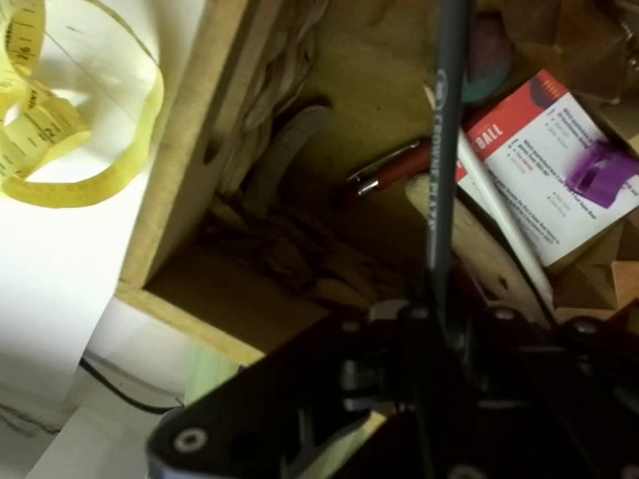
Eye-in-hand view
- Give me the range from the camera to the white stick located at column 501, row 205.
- 0.236 meters
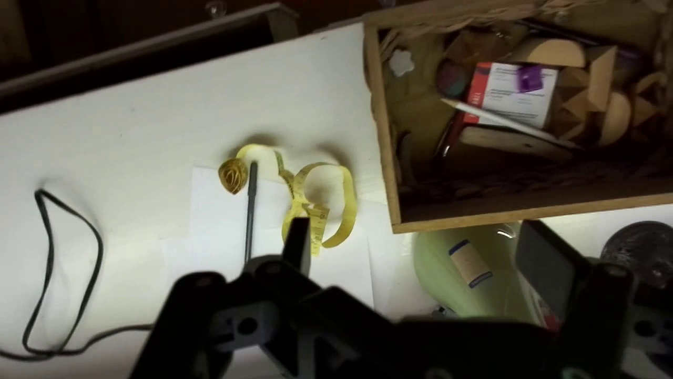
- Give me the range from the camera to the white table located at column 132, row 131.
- 0.481 meters
